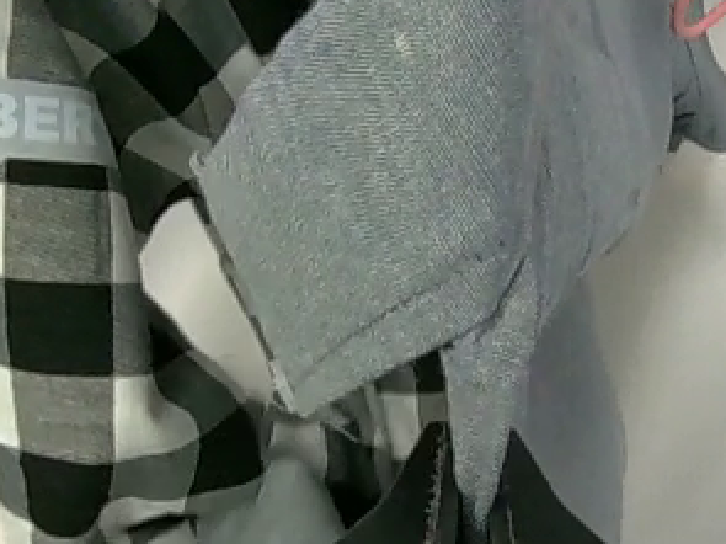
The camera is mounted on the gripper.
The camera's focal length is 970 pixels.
Say which is nearer to the lens: the surface at (441, 500) or the surface at (365, 286).
Comparing the surface at (441, 500) and the surface at (365, 286), the smaller distance from the camera belongs to the surface at (441, 500).
depth from camera for the surface at (522, 279)
Judging by eye, the surface at (522, 279) is 4.6 in from the camera.
The surface at (404, 131) — depth?
The distance between the lens and the surface at (404, 131) is 4.7 in.
Give me the depth of the surface at (358, 141).
The camera sees the surface at (358, 141) at a depth of 4.9 in.
Say the depth of the surface at (446, 454).
Judging by eye, the surface at (446, 454) is 4.8 in from the camera.
Estimate depth: the surface at (387, 353).
The z-distance from the camera to the surface at (387, 353) is 5.0 in.
